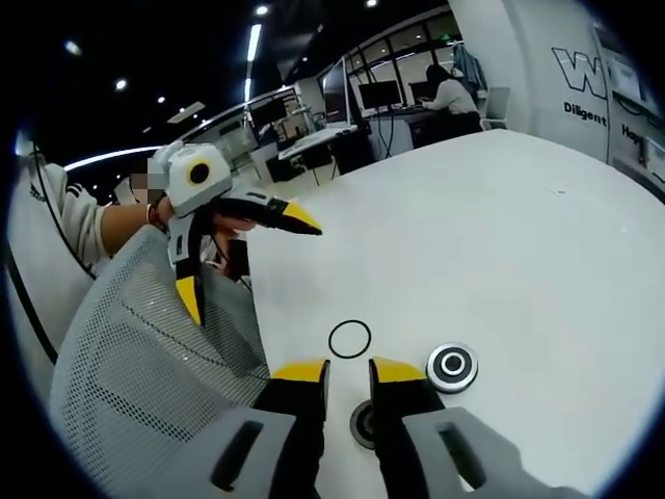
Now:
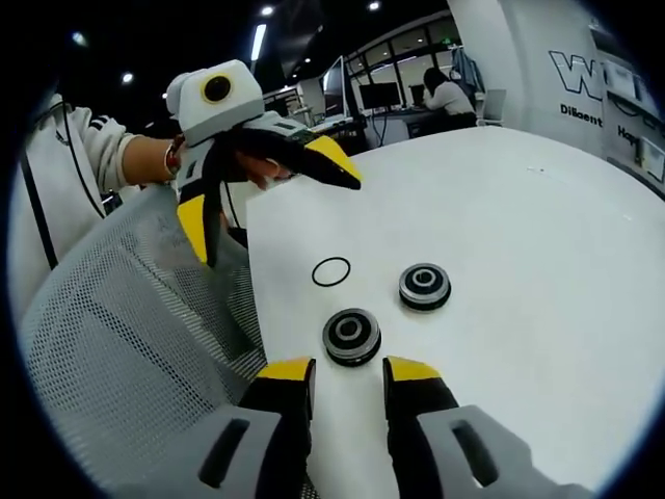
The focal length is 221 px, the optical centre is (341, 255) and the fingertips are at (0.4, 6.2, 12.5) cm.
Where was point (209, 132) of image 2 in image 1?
[192, 207]
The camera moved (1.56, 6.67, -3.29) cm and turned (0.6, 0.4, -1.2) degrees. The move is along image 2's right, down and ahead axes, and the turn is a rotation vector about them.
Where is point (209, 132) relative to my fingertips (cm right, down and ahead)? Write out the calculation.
Same point in image 1: (192, 207)
Lens distortion: too large to triangulate
Depth ≈ 14.1 cm
Right of the camera ≈ -11.2 cm
Down from the camera ≈ -10.5 cm
From the fingertips = (right, down, depth) − fingertips = (-11.2, -10.5, 14.1) − (0.4, 6.2, 12.5) = (-11.6, -16.7, 1.6) cm
Would closing now pinch that exact spot? no
